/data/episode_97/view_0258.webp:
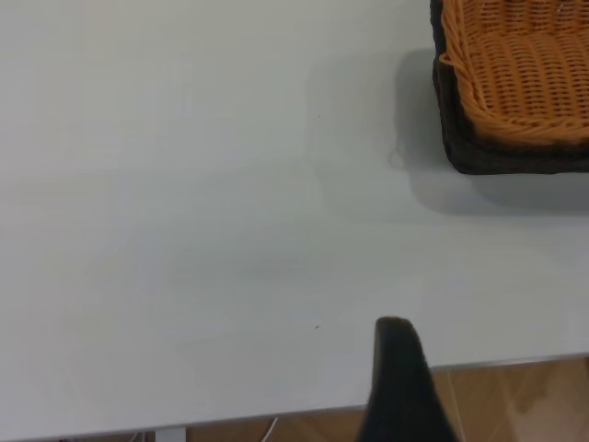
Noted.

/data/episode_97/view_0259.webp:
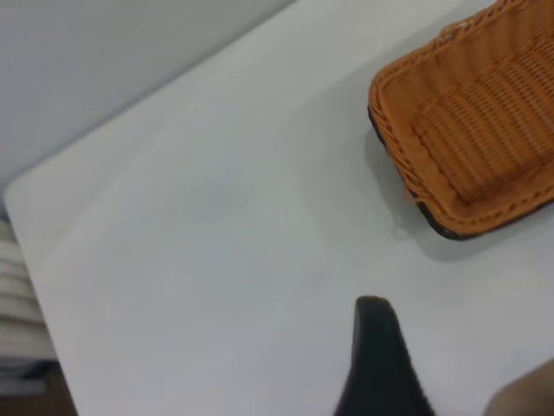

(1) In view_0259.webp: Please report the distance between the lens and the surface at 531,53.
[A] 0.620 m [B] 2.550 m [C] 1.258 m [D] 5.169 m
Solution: A
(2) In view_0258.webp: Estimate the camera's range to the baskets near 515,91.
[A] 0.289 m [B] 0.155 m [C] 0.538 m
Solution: C
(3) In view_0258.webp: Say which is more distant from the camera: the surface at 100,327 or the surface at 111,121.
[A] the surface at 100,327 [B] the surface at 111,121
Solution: B
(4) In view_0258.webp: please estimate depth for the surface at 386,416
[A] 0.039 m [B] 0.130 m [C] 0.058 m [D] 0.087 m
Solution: D
